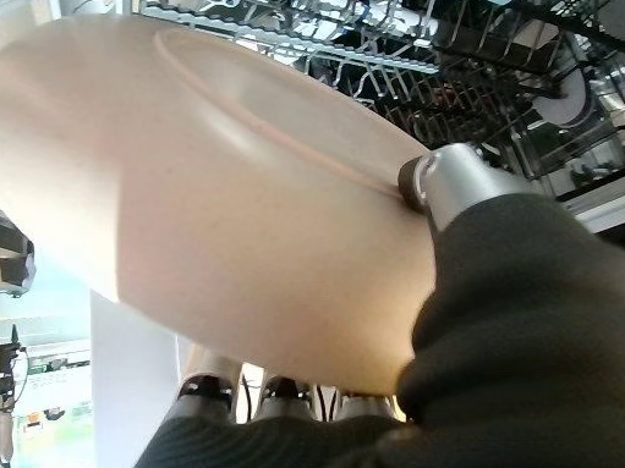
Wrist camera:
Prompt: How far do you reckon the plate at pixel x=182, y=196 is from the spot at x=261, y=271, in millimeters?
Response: Best guess: 24 millimeters.

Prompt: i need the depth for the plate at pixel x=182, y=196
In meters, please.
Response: About 0.083 meters.

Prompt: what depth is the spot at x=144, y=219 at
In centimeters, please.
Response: The camera is 8.4 centimeters from the spot at x=144, y=219.

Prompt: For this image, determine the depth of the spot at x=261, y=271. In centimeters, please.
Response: 8.4 centimeters, roughly.

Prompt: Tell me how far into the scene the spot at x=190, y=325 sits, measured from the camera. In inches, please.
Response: 3.4 inches from the camera.

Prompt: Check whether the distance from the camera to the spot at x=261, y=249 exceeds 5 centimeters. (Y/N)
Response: Y

